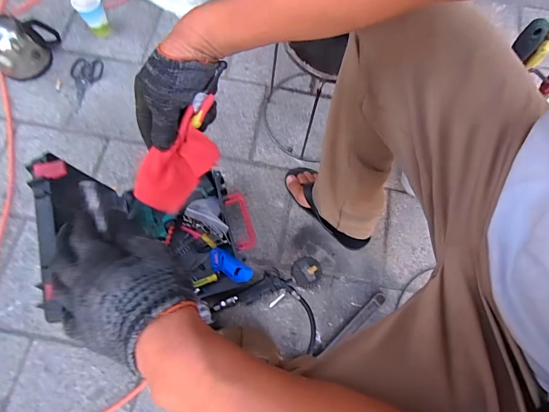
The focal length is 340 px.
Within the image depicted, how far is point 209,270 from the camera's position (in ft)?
2.615

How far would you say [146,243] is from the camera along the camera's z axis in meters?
0.296

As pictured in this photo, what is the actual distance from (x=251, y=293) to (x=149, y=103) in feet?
1.663

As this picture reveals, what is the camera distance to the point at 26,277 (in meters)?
0.788

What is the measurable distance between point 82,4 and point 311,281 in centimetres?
92.7

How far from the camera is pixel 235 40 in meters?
0.389

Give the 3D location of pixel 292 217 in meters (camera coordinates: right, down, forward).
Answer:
(0.045, 0.028, 0.853)

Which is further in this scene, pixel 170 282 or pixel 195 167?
pixel 195 167

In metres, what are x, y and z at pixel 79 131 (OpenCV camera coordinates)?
(-0.517, -0.197, 0.912)

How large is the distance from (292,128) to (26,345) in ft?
2.620

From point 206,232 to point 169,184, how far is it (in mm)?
360

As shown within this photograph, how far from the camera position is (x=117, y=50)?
1000 mm

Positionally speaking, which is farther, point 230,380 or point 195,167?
point 195,167

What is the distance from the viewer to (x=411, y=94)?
1.421ft

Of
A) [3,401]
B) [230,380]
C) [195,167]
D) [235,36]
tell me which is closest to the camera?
[230,380]

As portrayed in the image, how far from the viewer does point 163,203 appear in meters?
0.439

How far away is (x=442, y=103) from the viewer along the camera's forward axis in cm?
42.2

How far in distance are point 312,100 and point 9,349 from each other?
3.064 ft

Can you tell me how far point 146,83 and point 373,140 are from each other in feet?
1.112

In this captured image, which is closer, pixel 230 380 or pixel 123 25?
pixel 230 380

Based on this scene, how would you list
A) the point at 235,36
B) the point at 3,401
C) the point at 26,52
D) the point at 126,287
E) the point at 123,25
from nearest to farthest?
1. the point at 126,287
2. the point at 235,36
3. the point at 3,401
4. the point at 26,52
5. the point at 123,25

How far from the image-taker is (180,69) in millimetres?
376

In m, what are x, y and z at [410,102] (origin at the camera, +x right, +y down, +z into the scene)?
(0.173, -0.133, 0.440)
